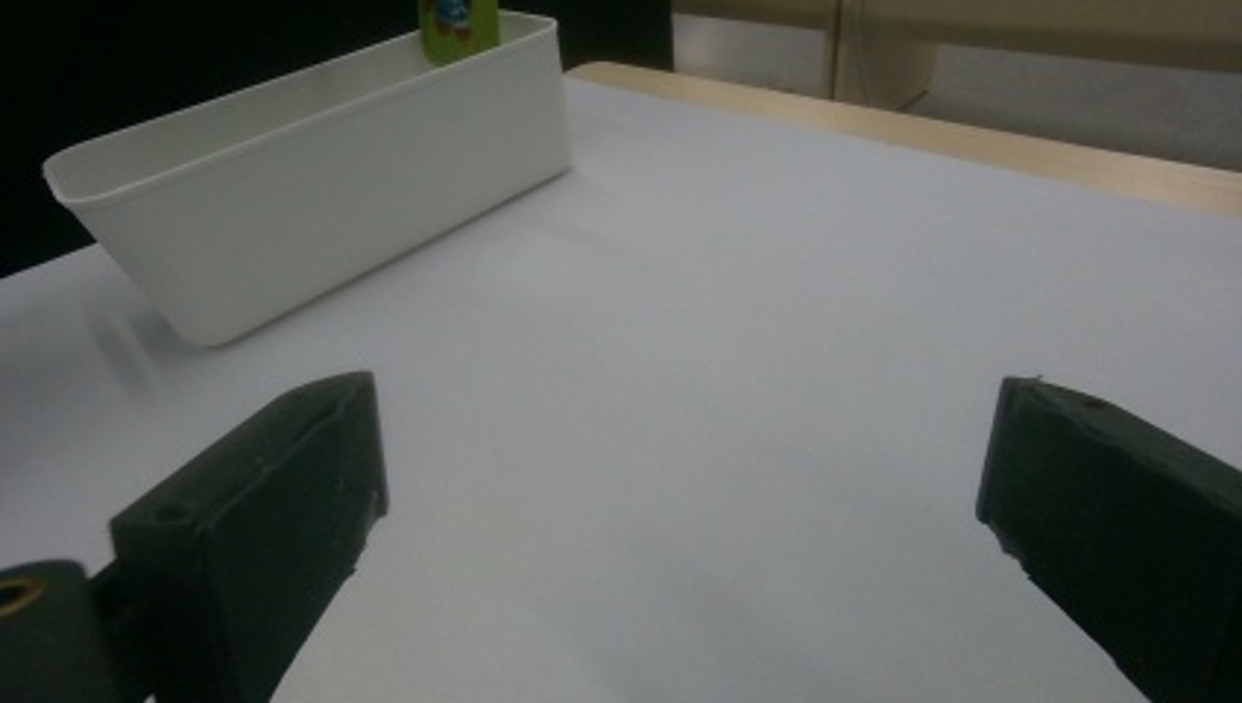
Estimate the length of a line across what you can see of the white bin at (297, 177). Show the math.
Physical size ~ 25.7 cm
Opposite edges: (114, 259), (560, 73)
Apparent size = sqrt((560 - 114)**2 + (259 - 73)**2) = 483 px
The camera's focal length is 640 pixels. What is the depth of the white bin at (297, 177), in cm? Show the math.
Distance = focal length * physical size / apparent size = 640 * 25.7 / 483 = 34.1 cm
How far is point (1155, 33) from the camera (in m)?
1.264
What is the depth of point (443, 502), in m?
0.243
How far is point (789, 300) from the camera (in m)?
0.307
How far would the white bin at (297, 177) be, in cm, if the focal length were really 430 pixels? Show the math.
Distance = focal length * physical size / apparent size = 430 * 25.7 / 483 = 22.9 cm
